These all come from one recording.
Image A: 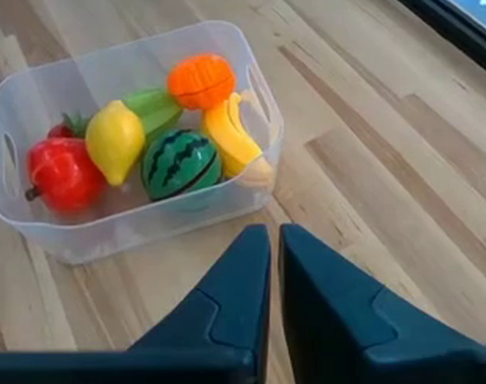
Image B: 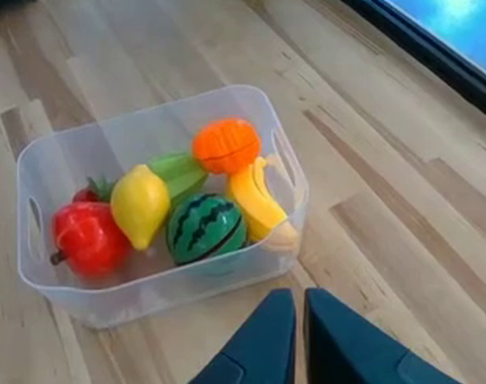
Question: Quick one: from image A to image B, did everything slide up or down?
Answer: down

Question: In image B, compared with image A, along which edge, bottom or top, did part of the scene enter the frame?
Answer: top

